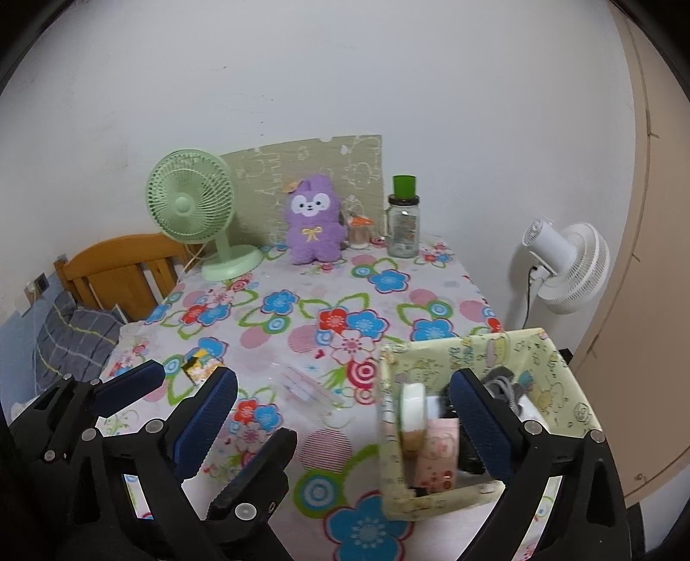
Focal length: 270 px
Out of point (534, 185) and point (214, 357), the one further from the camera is point (534, 185).
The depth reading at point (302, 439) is 0.269 metres.
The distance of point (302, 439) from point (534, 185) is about 0.870 metres.
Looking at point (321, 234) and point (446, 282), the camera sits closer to point (446, 282).
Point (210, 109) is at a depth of 0.512 metres.
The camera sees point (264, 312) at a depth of 0.476 metres.
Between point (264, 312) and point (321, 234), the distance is 0.223 metres.
